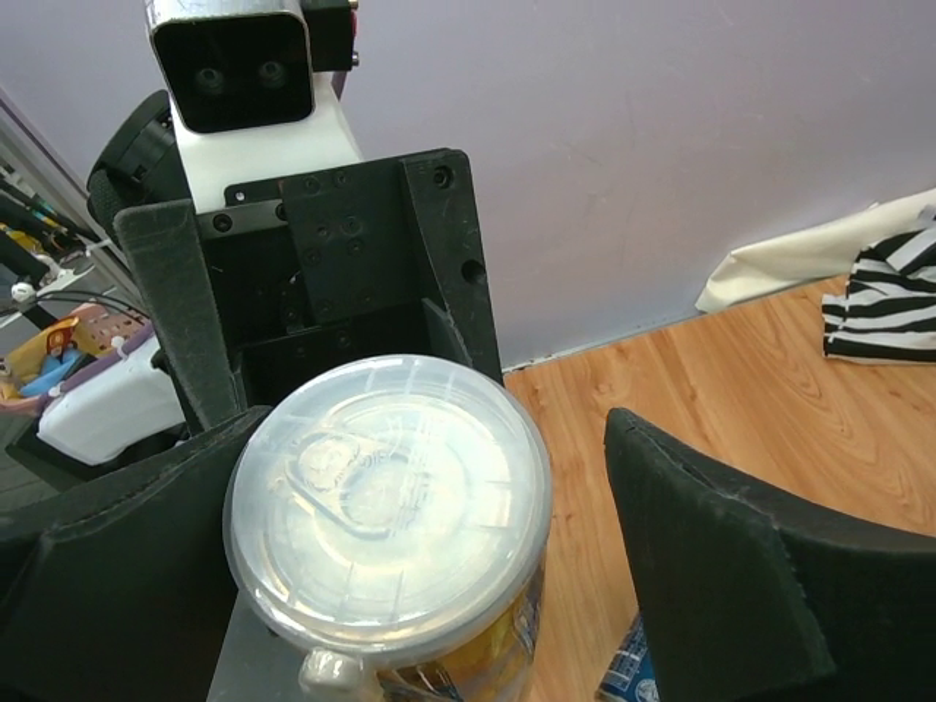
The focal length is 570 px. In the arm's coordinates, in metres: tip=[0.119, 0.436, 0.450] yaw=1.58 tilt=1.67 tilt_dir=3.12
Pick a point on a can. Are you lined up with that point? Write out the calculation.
Can: at (391, 490)
Going straight down, the gripper lands at: (439, 422)
Error right in the image ≈ 0.000 m
Error up in the image ≈ -0.035 m
Image right, in the arm's axes = (cos(yaw), sin(yaw)) = (cos(1.58), sin(1.58)) = (-0.009, 1.000)
Image up, in the arm's axes = (-sin(yaw), cos(yaw)) = (-1.000, -0.009)
Move = error right · image right + error up · image up = 0.000 · (-0.009, 1.000) + (-0.035) · (-1.000, -0.009) = (0.035, 0.000) m
Goal = tip + move = (0.119, 0.436) + (0.035, 0.000) = (0.154, 0.436) m
Length of the move = √(0.035² + 0.000²) = 0.035 m
Lined up (within 0.02 m)? 0.035 ≥ 0.02, so no
